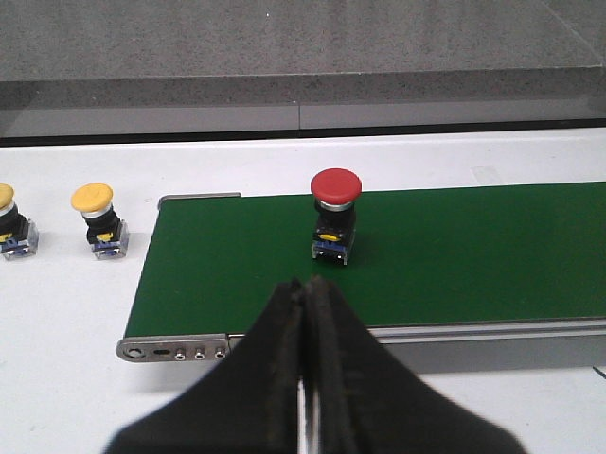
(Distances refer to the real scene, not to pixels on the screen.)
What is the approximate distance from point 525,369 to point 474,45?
0.416 meters

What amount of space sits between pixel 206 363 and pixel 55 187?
32.0 cm

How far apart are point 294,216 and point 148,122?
0.299 meters

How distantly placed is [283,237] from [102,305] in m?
0.188

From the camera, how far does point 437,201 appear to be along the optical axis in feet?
1.428

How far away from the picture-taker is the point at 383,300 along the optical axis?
357mm

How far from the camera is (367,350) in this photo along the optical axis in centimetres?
8.3

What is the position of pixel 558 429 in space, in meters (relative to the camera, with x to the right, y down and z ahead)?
(0.191, 0.168, 0.350)

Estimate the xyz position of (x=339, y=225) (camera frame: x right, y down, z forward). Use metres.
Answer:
(0.028, 0.015, 0.357)

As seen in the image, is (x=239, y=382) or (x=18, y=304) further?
(x=18, y=304)

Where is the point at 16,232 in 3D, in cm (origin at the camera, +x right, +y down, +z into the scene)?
(-28.8, 2.6, 46.9)

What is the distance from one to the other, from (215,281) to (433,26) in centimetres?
49.6

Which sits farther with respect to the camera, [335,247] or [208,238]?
[208,238]

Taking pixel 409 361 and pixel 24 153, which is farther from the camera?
pixel 24 153

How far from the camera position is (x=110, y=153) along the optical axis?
0.616 meters

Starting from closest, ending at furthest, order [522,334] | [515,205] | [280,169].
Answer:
[522,334], [515,205], [280,169]

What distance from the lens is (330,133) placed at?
2.094 ft

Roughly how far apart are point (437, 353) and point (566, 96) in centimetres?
40.4

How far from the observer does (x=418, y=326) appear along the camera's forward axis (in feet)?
1.119

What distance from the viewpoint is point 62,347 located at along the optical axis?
1.347ft

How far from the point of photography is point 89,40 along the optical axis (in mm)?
647

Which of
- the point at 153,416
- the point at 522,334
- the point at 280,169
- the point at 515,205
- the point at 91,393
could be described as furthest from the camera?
the point at 280,169

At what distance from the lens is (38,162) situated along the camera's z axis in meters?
0.605
